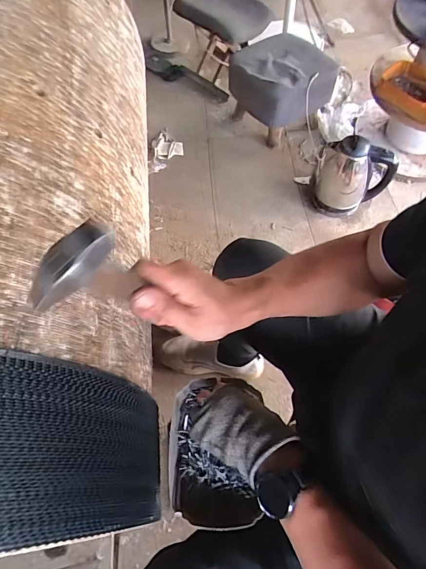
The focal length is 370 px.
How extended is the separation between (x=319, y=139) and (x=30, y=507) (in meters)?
1.38

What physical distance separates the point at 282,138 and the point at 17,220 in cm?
115.8

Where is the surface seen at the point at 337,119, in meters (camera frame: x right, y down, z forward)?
(0.452, -0.597, 1.353)

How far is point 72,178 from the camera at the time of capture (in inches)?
19.53

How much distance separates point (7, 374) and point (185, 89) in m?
1.49

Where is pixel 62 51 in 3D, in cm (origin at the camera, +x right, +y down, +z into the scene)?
(-23.8, -36.6, 58.8)

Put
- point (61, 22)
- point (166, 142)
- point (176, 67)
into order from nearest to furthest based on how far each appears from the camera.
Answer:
point (61, 22) → point (166, 142) → point (176, 67)

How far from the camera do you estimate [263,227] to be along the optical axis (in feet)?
3.95

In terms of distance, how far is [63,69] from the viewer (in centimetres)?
57.2

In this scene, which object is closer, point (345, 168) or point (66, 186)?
point (66, 186)

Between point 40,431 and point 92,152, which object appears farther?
point 92,152

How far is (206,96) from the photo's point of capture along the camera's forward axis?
1.49m

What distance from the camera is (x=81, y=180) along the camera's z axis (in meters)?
0.51

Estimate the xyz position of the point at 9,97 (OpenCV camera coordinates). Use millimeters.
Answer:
(-261, -240, 479)

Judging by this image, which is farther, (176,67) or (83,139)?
(176,67)

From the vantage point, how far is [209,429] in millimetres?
467

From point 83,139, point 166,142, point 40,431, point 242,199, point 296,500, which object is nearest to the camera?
point 40,431

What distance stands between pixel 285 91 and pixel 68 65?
29.87 inches

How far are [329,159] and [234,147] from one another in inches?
15.53

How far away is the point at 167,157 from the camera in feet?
4.45

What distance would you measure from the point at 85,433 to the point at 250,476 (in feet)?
0.63

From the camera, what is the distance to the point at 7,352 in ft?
1.12

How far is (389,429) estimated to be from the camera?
0.30 meters
